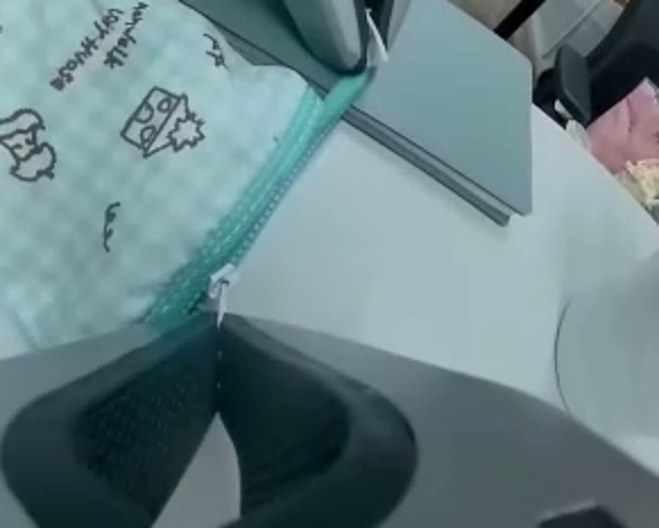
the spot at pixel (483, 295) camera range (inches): 7.1
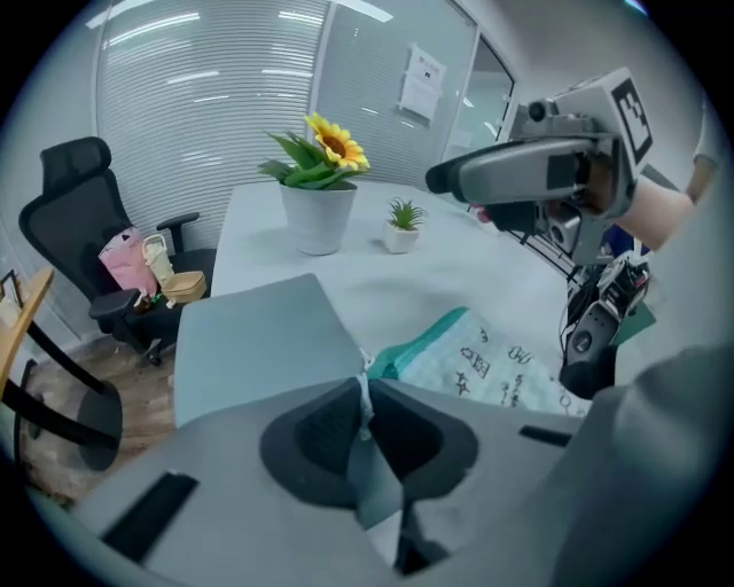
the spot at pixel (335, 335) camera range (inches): 5.6
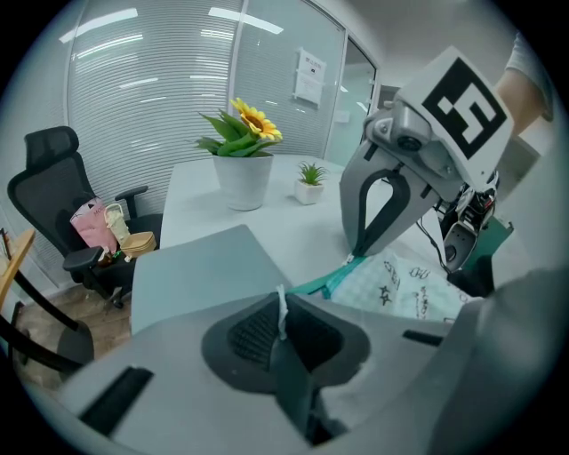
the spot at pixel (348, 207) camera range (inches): 4.8
